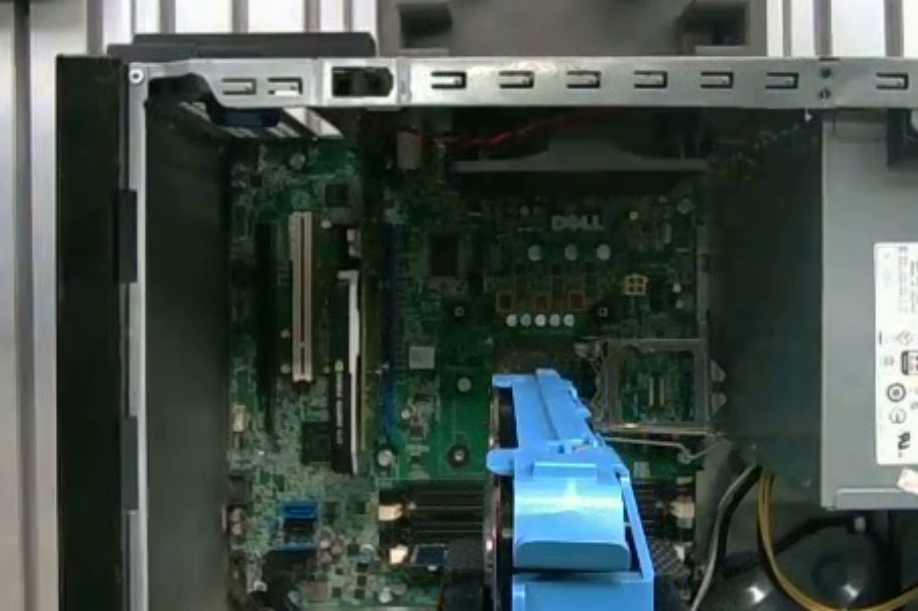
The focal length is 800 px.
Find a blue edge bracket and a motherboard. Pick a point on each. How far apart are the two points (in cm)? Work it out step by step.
Blue edge bracket: at (582, 561), depth ≈ 12.2 cm
Motherboard: at (398, 279), depth ≈ 41.6 cm
Gap in the image plane ≈ 7.7 cm
Depth gap = 41.6 - 12.2 = 29.4 cm
Distance = √(gap in the image plane² + depth gap²) = √(7.7² + 29.4²) = 30.4 cm
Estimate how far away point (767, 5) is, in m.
0.439
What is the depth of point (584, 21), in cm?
42.9
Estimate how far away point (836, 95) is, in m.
0.265
